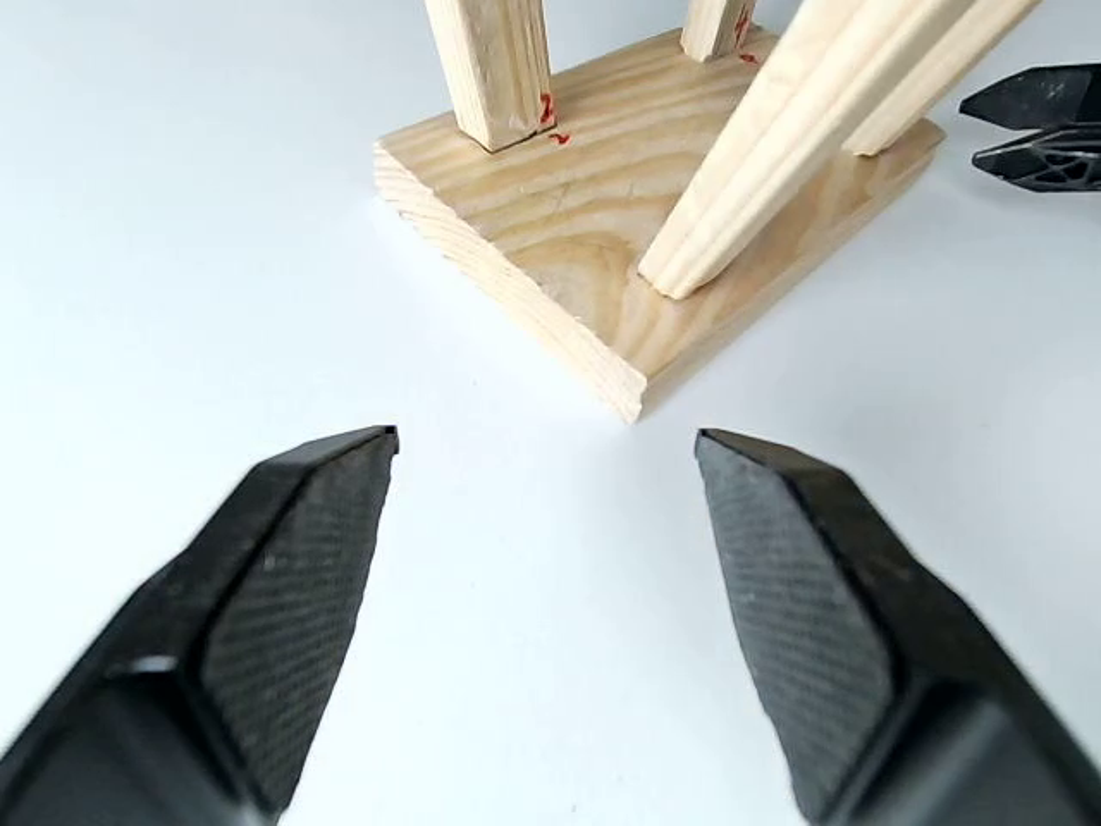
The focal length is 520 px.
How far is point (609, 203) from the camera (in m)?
0.200
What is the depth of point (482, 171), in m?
0.201
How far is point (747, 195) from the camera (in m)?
0.141
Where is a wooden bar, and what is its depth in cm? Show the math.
Position in the image: (491, 42)
Opposite edges: (445, 77), (548, 66)
Size in pixels = sqrt((548 - 445)**2 + (77 - 66)**2) = 104 px
Real size ~ 3.8 cm
Distance = focal length * real size / size in pixels = 520 * 3.8 / 104 = 19.0 cm
